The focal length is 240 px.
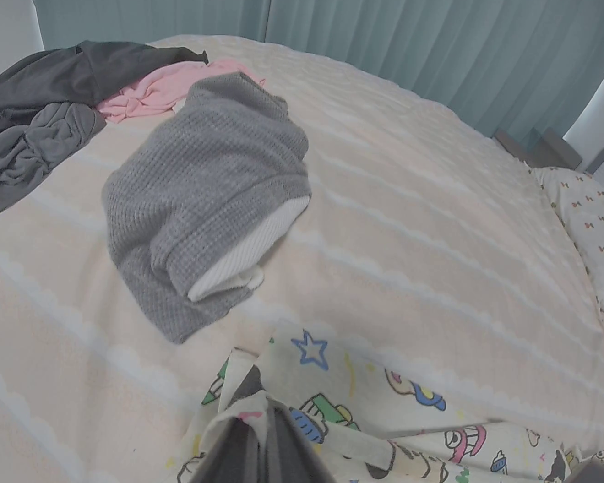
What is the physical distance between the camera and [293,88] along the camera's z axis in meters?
0.462

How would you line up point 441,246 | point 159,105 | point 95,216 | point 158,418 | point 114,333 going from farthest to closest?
point 159,105, point 441,246, point 95,216, point 114,333, point 158,418

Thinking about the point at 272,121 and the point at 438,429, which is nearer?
the point at 438,429

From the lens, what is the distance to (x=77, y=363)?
0.097m

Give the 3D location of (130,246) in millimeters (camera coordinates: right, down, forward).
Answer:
(-114, 0, 134)

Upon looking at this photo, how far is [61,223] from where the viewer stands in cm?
15.2

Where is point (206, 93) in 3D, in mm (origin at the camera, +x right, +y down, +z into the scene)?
(-94, -162, 222)

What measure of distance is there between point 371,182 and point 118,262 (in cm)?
28.5

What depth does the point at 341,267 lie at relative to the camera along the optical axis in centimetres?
20.1

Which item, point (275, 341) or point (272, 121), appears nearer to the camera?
point (275, 341)

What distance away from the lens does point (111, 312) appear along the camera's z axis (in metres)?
0.125

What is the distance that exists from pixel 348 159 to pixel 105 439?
374 millimetres

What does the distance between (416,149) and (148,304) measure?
0.460 metres

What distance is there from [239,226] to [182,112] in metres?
0.083

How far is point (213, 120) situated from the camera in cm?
14.0

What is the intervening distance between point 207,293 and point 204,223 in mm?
44

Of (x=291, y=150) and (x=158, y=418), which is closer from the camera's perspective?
(x=158, y=418)

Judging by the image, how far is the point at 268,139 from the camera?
6.86 inches

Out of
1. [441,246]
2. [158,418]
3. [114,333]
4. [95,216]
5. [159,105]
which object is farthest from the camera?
[159,105]

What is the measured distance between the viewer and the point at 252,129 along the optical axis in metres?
0.163

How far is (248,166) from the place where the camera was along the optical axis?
5.87 inches

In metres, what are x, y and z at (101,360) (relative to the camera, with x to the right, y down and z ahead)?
(-0.126, 0.073, 0.105)

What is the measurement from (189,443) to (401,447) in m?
0.122
